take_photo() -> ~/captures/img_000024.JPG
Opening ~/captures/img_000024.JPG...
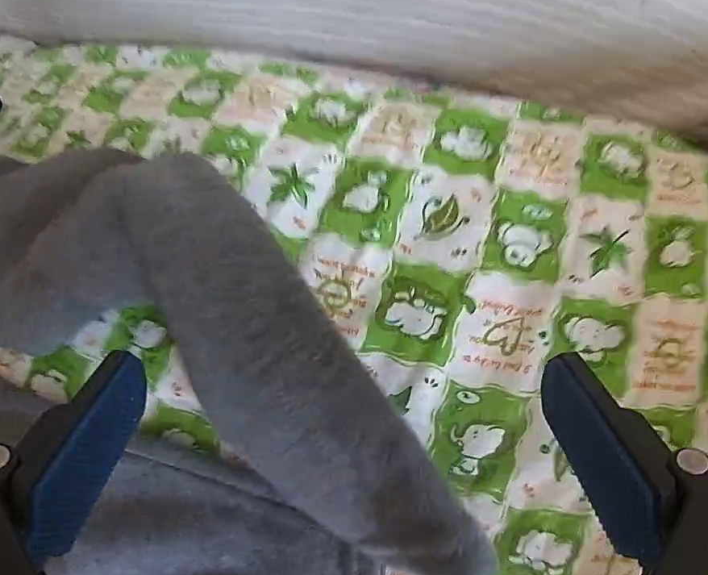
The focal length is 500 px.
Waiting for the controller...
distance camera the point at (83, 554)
0.174 m.

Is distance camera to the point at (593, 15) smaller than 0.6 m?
Yes.

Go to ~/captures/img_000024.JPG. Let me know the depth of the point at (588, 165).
0.236 m.

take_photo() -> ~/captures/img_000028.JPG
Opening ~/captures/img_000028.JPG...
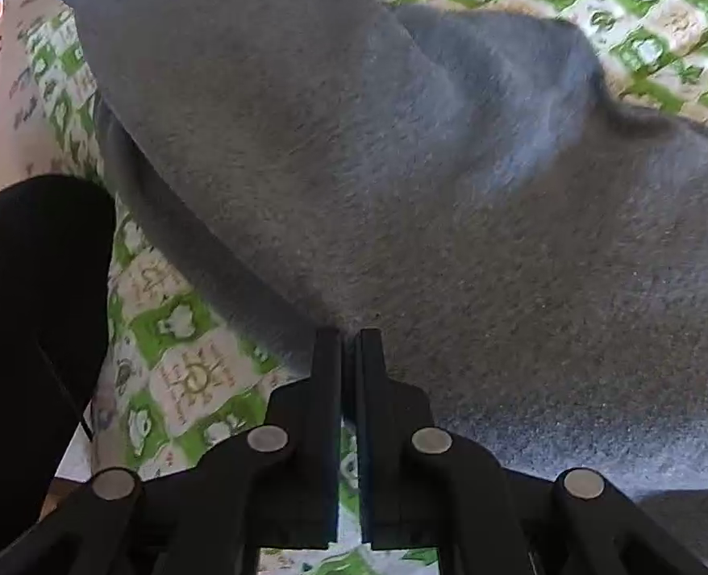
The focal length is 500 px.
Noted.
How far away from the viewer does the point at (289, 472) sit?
0.083 m.

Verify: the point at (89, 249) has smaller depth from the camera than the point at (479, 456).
No.

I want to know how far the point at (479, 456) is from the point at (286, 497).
0.033 m.

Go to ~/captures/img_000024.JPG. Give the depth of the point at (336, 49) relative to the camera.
0.337 m.

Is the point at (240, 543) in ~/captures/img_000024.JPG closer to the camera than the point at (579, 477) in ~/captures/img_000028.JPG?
No.

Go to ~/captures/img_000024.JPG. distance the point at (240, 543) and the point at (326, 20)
0.327 m.

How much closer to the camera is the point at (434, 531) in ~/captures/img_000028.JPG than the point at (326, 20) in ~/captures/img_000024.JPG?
0.242 m.

